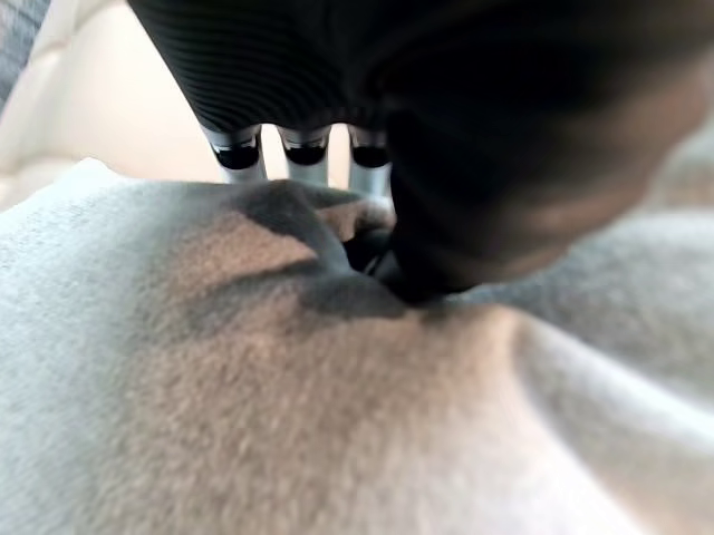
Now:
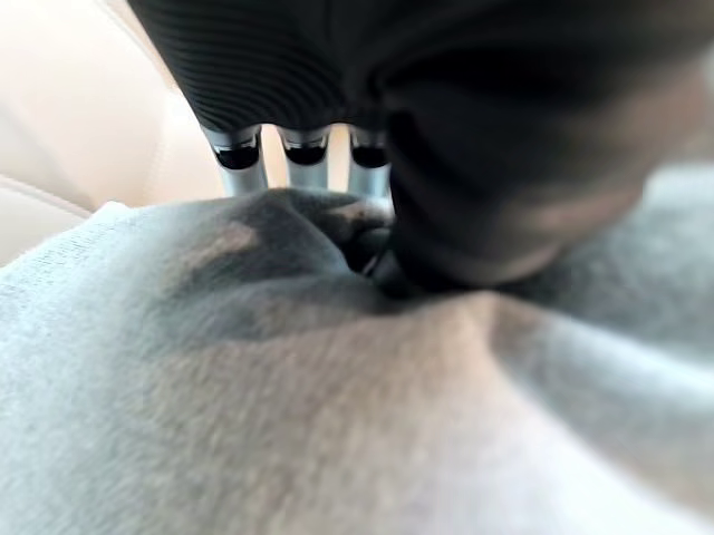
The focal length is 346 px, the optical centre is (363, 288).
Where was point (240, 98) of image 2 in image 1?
on the gripper
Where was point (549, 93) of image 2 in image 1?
on the gripper
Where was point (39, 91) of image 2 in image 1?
hidden
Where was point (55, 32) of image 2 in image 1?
hidden
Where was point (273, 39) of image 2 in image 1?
on the gripper
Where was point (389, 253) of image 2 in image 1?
on the gripper
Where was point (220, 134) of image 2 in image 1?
on the gripper
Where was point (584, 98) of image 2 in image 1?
on the gripper
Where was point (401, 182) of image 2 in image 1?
on the gripper
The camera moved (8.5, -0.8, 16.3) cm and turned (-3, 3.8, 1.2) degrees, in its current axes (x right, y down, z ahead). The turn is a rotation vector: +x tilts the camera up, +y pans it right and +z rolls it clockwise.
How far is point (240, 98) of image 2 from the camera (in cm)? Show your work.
In image 1: it moves with the camera, so can't triangulate
Estimated depth ≈ 7.8 cm
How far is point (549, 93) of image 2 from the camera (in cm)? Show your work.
In image 1: it moves with the camera, so can't triangulate
Estimated depth ≈ 4.3 cm
